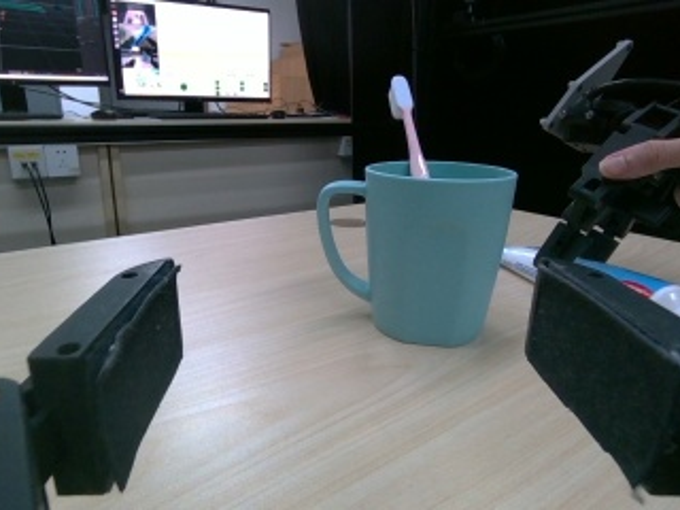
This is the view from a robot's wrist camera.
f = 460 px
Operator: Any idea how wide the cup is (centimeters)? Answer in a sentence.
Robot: A grasp on the cup requires a jaw opening of about 10.7 cm.
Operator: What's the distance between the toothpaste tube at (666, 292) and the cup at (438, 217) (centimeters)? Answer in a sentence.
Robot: The segment joining the toothpaste tube at (666, 292) and the cup at (438, 217) has a length of 15.4 cm.
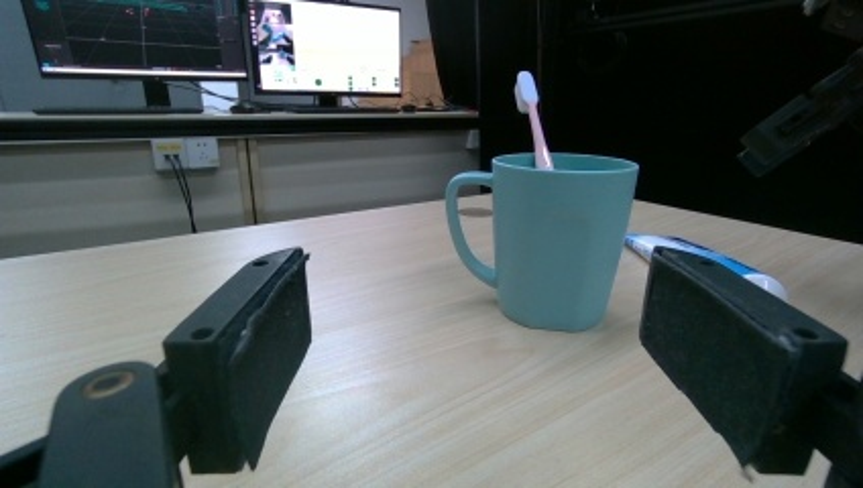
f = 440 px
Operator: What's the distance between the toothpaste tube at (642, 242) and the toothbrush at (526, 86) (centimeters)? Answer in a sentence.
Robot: The segment joining the toothpaste tube at (642, 242) and the toothbrush at (526, 86) has a length of 18.5 cm.
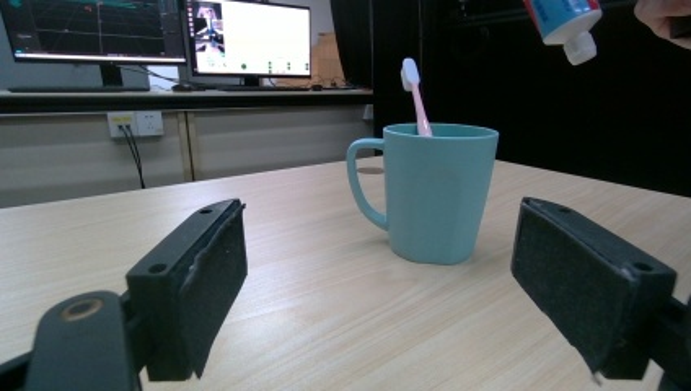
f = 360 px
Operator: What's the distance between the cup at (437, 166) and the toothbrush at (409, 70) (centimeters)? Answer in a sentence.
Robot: The segment joining the cup at (437, 166) and the toothbrush at (409, 70) has a length of 12.8 cm.
